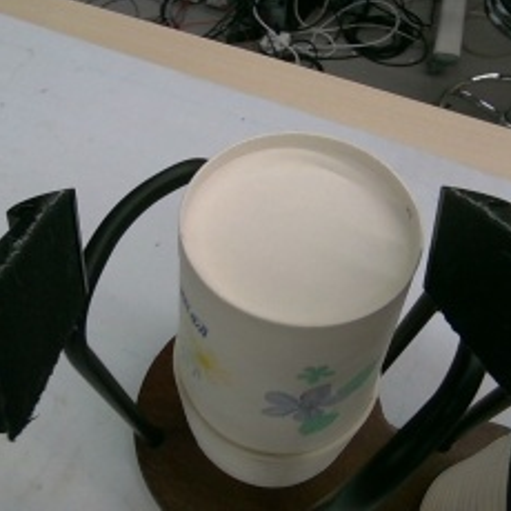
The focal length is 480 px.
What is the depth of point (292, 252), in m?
0.109
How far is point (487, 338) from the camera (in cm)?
9.1
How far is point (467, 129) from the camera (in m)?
0.339
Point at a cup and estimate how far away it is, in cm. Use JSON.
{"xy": [301, 238], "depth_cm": 11.1}
